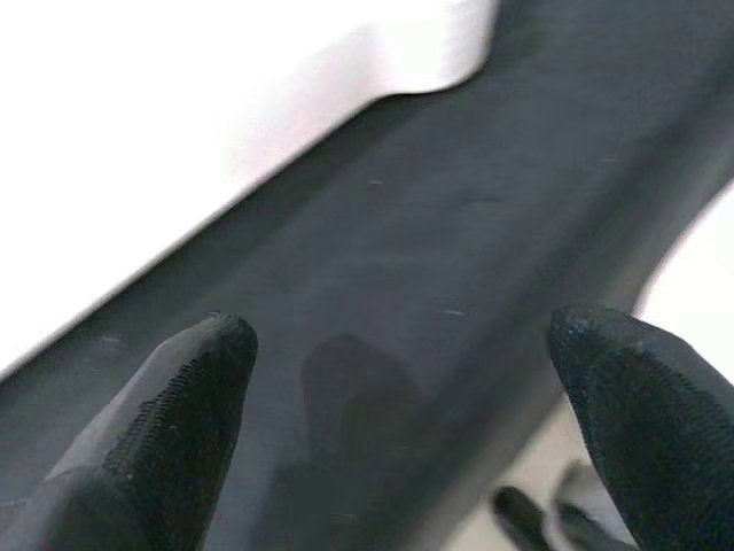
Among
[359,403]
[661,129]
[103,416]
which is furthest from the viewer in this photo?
[661,129]

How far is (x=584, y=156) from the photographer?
0.528 ft

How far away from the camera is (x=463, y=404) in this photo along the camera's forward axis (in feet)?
0.437

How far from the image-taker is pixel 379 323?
0.139 meters

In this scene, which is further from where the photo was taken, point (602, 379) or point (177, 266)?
point (177, 266)

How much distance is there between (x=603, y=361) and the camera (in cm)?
8.1

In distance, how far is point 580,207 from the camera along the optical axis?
0.510ft

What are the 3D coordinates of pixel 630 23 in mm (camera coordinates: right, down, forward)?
(108, -104, 194)

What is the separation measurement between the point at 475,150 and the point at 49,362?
153 millimetres

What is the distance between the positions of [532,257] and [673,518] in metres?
0.092

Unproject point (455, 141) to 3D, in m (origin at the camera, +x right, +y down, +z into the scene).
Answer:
(0.031, -0.048, 0.169)

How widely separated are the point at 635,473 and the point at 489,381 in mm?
64

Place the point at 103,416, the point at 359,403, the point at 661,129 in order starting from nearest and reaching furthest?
the point at 103,416, the point at 359,403, the point at 661,129

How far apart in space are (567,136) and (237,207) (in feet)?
0.388

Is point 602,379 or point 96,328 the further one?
point 96,328

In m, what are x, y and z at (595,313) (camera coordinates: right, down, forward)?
(0.043, 0.008, 0.090)

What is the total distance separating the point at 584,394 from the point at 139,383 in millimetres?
76

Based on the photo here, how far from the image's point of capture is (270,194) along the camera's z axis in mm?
165

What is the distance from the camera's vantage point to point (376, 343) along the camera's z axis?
0.449ft

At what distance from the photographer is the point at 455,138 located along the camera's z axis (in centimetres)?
17.0

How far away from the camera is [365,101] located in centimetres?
17.8

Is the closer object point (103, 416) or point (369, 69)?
point (103, 416)

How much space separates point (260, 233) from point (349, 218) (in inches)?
1.17
